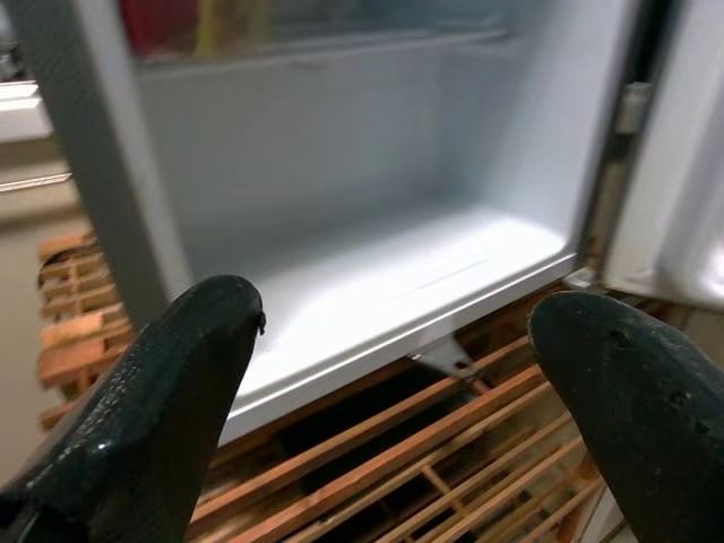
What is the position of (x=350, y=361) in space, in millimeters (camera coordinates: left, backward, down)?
(9, -347, 74)

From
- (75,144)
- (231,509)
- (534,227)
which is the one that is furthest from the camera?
(534,227)

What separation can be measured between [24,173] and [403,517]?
56.6 cm

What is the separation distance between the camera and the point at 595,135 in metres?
0.393

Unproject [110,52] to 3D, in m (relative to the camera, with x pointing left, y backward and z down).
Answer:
(0.107, -0.193, -0.089)

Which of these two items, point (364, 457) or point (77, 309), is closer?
point (364, 457)

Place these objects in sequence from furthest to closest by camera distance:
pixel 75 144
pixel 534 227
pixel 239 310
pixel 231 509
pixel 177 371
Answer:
pixel 534 227
pixel 231 509
pixel 75 144
pixel 239 310
pixel 177 371

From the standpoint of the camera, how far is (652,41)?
336 millimetres

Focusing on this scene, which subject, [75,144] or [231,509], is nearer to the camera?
[75,144]

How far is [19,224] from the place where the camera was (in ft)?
1.794

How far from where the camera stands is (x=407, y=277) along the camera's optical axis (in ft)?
1.400

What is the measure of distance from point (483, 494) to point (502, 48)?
0.445m

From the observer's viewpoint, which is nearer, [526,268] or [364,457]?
[364,457]

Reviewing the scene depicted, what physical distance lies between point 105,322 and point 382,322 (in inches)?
10.42

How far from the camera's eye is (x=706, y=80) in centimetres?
31.8

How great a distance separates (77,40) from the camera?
18.6cm

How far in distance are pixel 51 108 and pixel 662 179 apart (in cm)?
40.6

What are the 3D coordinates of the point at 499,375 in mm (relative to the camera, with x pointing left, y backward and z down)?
(-115, -383, 93)

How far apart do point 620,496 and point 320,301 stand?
0.332m

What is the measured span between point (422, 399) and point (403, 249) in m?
0.171

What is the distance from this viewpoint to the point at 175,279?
0.254 meters

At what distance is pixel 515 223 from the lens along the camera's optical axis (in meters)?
0.493

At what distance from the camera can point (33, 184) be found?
1.757 feet
